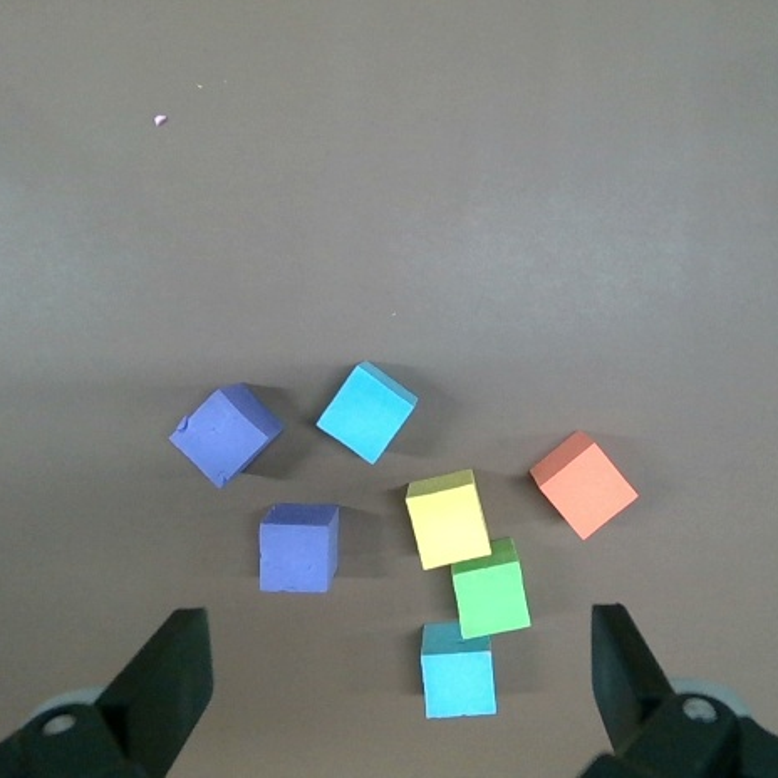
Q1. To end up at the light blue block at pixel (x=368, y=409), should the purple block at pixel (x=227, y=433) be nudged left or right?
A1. Right.

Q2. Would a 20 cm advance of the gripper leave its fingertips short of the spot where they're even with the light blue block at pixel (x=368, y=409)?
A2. Yes.

